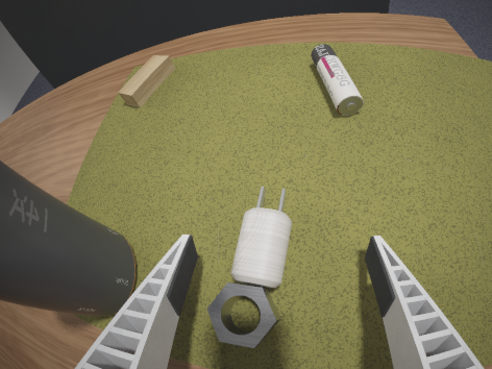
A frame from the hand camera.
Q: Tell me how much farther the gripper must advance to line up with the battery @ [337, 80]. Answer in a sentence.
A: The approach-axis offset between the TCP and the battery @ [337, 80] is 0.099 metres.
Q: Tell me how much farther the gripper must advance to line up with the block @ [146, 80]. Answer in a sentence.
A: The approach-axis offset between the TCP and the block @ [146, 80] is 0.149 metres.
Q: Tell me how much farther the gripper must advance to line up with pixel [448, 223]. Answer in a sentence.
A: The approach-axis offset between the TCP and pixel [448, 223] is 0.014 metres.
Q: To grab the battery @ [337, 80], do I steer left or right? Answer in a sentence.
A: In the photo, the battery @ [337, 80] is found to the right of the gripper.
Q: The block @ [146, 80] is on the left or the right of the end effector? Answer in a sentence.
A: The side of the gripper that the block @ [146, 80] is on is the left.
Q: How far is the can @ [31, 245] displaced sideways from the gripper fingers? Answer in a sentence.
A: The lateral shift required before the jaws line up with the can @ [31, 245] is 0.107 metres left.
